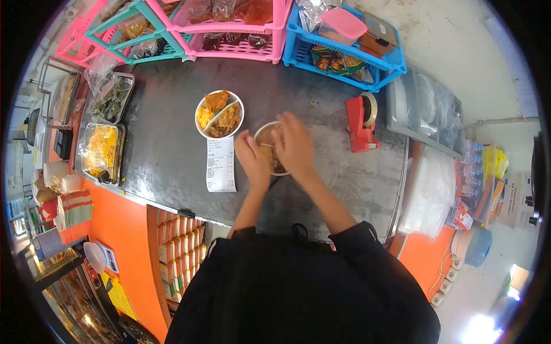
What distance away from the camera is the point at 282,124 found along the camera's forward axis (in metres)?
0.375

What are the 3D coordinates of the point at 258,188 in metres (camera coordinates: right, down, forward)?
(-0.035, 0.025, 0.369)

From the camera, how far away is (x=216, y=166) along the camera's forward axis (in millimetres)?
464

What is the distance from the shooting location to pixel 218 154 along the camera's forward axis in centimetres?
47.4

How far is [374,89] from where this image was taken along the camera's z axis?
0.422 meters

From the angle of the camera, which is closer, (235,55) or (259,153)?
(259,153)

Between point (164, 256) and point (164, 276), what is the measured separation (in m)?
0.147

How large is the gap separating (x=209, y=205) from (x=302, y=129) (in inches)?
13.32

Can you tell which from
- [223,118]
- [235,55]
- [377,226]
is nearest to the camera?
[223,118]

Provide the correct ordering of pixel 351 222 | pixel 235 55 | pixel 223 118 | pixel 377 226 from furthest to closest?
pixel 377 226, pixel 235 55, pixel 223 118, pixel 351 222

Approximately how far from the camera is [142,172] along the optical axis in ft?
1.572

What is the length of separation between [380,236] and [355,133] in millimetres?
369

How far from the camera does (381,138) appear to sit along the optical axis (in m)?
0.492

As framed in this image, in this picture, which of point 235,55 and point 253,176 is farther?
point 235,55

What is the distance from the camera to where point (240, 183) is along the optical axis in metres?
0.493

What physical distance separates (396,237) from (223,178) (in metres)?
0.642

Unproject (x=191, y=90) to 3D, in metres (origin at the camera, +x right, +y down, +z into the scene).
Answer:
(-0.268, -0.276, 0.466)

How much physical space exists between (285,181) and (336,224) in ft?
0.709

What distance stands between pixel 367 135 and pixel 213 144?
43.1 cm

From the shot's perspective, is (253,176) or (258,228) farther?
(258,228)

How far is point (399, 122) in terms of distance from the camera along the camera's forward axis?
0.462m

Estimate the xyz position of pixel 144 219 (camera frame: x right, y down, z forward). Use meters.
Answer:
(-0.466, 0.154, 0.485)

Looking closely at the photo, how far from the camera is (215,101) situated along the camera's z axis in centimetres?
39.2
